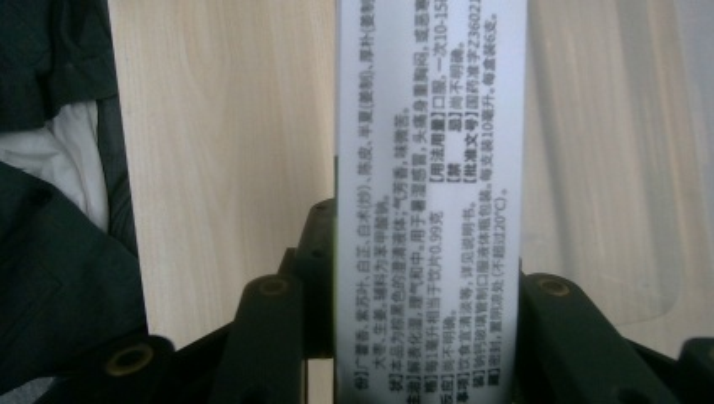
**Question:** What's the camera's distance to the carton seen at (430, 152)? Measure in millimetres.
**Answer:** 61 millimetres.

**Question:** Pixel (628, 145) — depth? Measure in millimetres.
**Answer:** Pixel (628, 145) sits about 279 millimetres away.

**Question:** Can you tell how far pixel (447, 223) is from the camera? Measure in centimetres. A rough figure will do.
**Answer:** Looks like 6 centimetres.

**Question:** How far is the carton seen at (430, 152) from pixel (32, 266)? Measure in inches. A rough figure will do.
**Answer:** Close to 15 inches.

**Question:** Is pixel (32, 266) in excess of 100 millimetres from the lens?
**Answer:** Yes

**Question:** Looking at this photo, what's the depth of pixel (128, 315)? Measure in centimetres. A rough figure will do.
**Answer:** It's about 33 centimetres away.

